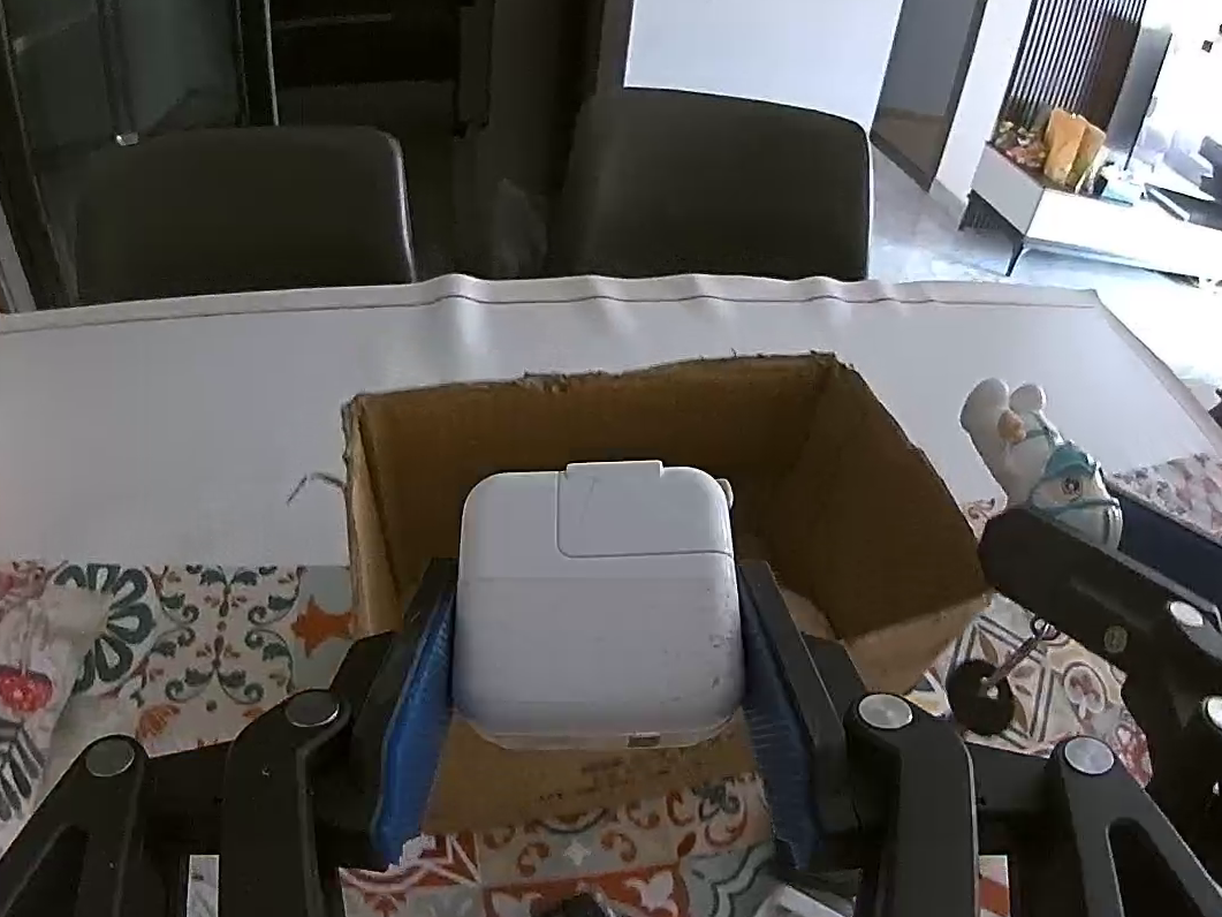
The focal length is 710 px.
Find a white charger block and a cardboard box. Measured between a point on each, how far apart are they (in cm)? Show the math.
White charger block: pixel (594, 633), depth ≈ 9.8 cm
Cardboard box: pixel (837, 502), depth ≈ 34.6 cm
Gap in the image plane ≈ 12.5 cm
Depth gap = 34.6 − 9.8 = 24.8 cm
Total distance = √(gap in the image plane² + depth gap²) = √(12.5² + 24.8²) = 27.8 cm
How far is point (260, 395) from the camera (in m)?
0.488
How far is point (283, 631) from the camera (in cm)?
35.3
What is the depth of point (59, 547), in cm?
36.1
